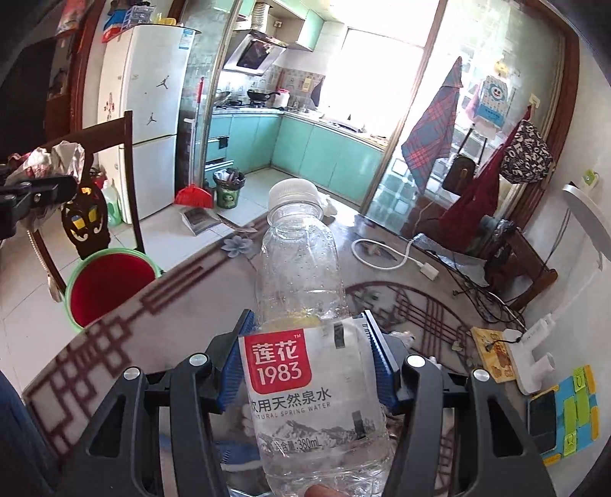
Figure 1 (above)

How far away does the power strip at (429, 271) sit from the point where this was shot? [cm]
Roughly 54 centimetres.
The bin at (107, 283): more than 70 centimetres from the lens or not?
No.
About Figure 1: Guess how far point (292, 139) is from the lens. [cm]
Roughly 258 centimetres.
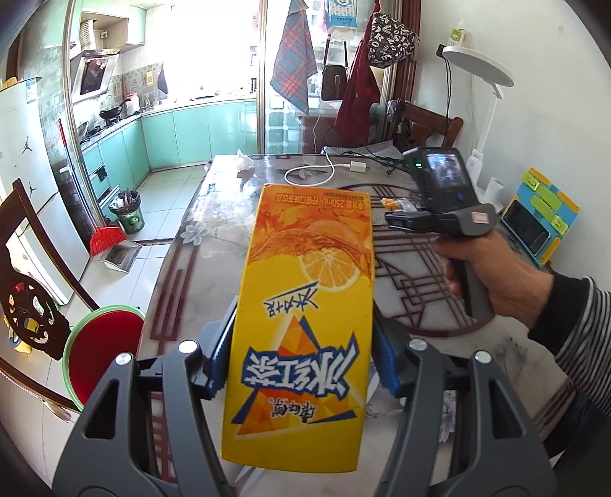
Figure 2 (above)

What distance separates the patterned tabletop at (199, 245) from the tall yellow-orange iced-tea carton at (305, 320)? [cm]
Roughly 34 centimetres.
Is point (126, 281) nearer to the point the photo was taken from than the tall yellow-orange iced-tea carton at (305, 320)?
No.
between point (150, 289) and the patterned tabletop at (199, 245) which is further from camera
Point (150, 289).
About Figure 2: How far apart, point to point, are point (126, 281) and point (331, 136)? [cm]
Roughly 149 centimetres.
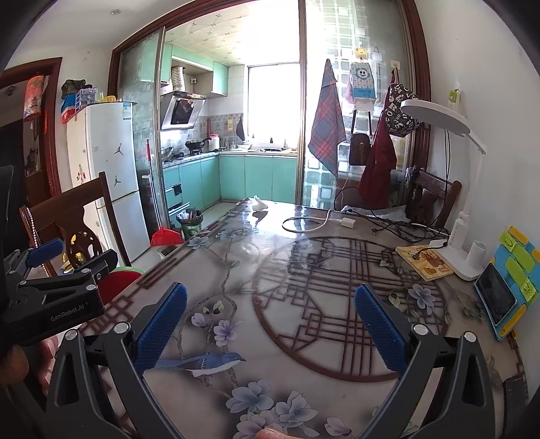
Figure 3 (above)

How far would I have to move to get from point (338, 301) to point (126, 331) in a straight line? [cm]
Roughly 36 centimetres.
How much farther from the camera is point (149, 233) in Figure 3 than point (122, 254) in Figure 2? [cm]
59 centimetres.
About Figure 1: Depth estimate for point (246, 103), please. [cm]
Roughly 228 centimetres.
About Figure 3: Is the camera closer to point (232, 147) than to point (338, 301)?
No.
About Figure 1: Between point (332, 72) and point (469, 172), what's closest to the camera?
Point (469, 172).
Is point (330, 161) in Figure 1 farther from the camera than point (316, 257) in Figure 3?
Yes.
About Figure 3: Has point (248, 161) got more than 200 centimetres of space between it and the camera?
Yes.
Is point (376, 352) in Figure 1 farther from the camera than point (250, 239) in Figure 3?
No.
